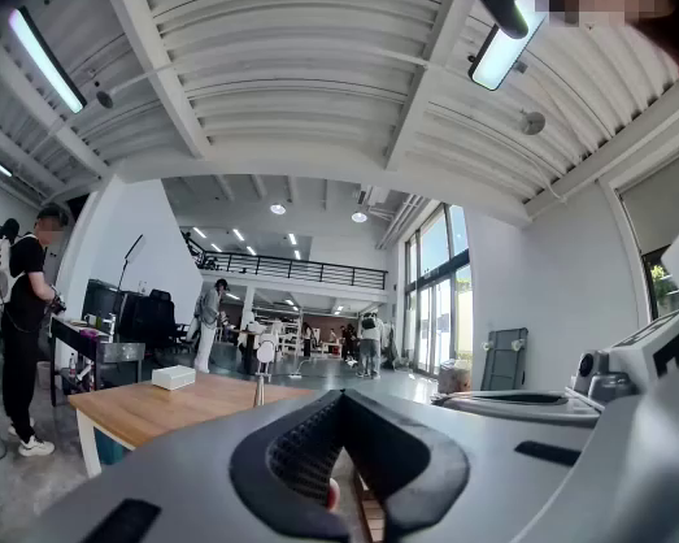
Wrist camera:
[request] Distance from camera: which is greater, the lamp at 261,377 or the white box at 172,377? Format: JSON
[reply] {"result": "white box"}
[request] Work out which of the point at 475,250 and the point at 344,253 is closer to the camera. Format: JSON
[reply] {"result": "point at 475,250"}
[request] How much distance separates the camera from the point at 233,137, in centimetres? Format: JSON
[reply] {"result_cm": 173}
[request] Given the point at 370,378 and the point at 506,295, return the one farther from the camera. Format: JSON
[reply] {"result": "point at 370,378"}
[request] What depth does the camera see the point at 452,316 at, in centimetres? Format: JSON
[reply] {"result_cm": 390}
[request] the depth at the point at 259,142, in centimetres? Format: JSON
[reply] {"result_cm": 179}
